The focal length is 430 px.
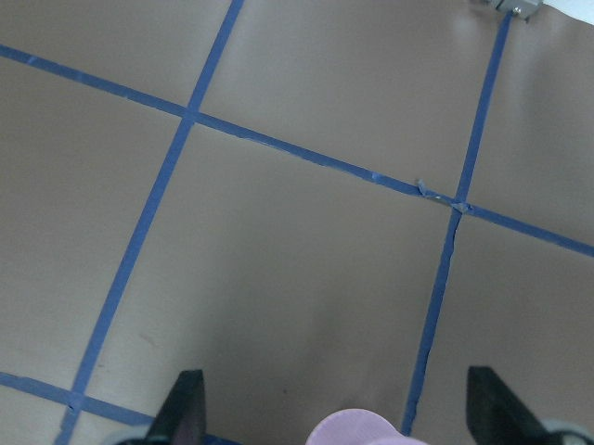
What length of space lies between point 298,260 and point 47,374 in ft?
0.669

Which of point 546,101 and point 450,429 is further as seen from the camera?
point 546,101

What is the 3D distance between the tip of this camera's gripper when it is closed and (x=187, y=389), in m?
0.055

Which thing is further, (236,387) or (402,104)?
(402,104)

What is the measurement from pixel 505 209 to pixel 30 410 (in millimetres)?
413

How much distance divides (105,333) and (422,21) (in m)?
0.399

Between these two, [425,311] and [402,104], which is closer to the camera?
[425,311]

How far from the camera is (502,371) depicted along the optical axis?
0.353 metres

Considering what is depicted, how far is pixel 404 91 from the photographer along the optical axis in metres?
0.400

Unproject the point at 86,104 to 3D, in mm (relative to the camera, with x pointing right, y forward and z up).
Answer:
(-180, 363, 102)

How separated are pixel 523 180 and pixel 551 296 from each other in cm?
10.6

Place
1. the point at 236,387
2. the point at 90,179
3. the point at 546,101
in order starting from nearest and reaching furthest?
the point at 236,387 < the point at 90,179 < the point at 546,101

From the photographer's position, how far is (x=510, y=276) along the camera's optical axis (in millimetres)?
371

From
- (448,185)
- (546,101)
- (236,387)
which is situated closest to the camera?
(236,387)

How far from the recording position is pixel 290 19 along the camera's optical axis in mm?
404

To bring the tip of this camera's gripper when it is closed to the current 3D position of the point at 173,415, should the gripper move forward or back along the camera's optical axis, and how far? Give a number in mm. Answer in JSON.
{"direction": "back", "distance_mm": 44}

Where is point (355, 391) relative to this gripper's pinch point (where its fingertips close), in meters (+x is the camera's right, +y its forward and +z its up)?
(0.031, 0.176, -0.073)

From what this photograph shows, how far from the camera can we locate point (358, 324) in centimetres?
34.8

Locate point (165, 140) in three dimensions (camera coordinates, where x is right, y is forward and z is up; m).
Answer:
(-0.113, 0.364, 0.071)

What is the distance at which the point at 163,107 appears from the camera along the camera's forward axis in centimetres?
37.0

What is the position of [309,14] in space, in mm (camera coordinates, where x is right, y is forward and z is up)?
(10, 407, 199)

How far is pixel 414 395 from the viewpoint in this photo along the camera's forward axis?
0.341 m

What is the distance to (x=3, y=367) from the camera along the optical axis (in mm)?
312

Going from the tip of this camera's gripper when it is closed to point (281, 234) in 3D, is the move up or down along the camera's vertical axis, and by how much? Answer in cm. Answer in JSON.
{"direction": "up", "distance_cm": 4.9}

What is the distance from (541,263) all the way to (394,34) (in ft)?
0.823

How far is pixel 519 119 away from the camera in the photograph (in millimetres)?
407

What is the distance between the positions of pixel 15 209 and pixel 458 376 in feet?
1.238
